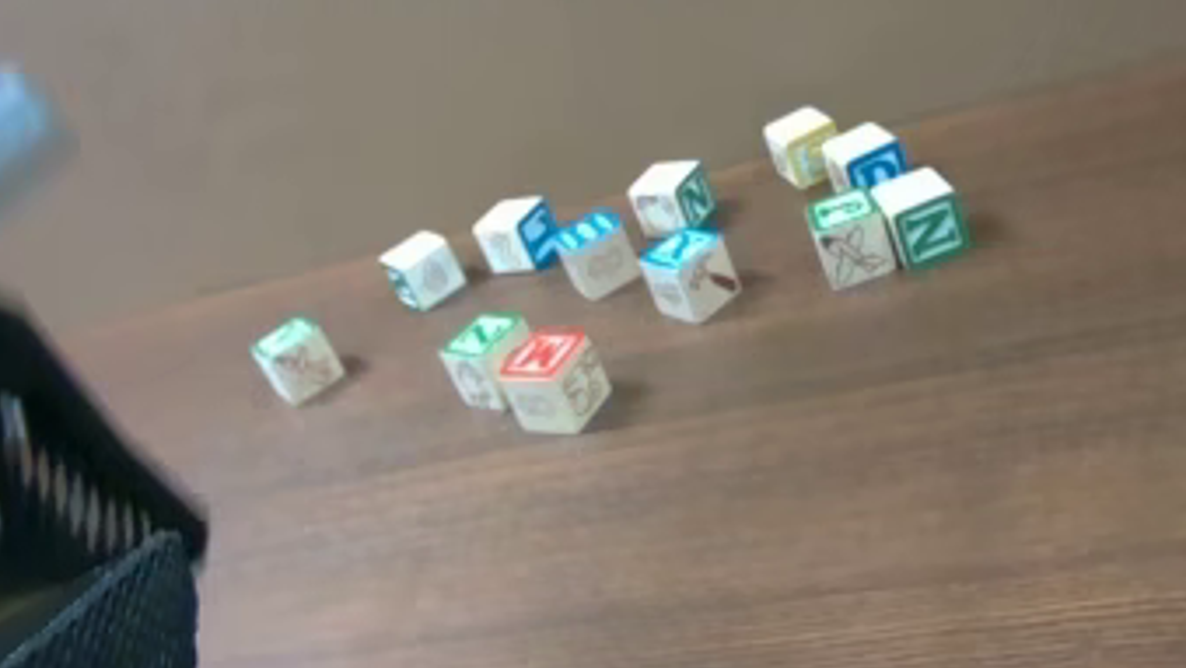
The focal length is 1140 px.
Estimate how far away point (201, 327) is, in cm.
70.3
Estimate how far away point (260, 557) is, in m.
0.458
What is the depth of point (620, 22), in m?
0.625
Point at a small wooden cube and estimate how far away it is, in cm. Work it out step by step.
Pixel: (554, 375)
Edges: (518, 420), (592, 346)
Size in the image = sqrt((592 - 518)^2 + (420 - 346)^2) = 105 px
True size ≈ 4.4 cm
Depth = focal length * true size / size in the image = 1140 * 4.4 / 105 = 47.8 cm
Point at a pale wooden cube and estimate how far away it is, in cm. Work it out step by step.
Pixel: (491, 337)
Edges: (465, 403), (494, 317)
Size in the image = sqrt((494 - 465)^2 + (403 - 317)^2) = 91 px
True size ≈ 4.1 cm
Depth = focal length * true size / size in the image = 1140 * 4.1 / 91 = 51.4 cm
